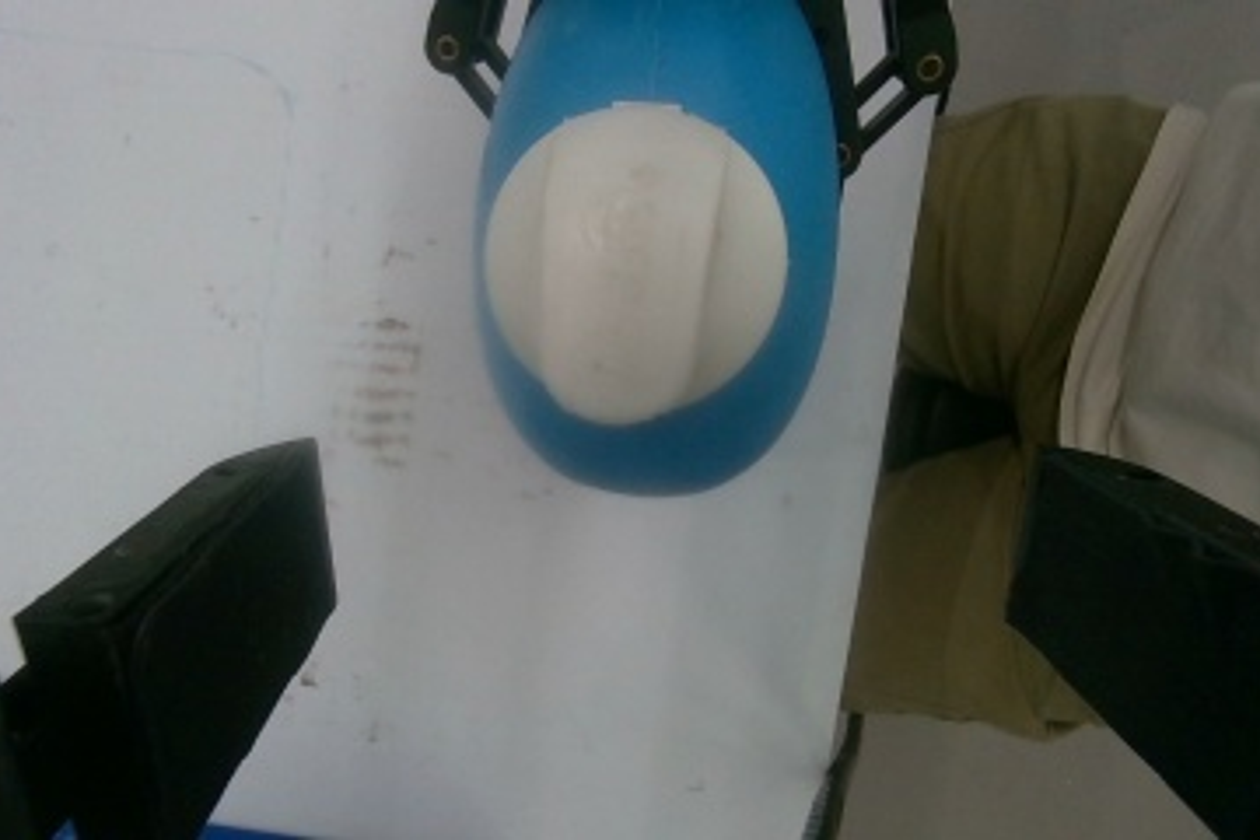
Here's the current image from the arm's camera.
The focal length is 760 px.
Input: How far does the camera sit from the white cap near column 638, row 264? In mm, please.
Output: I'd say 76mm.
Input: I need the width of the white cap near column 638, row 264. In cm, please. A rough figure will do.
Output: I'd estimate 3cm.
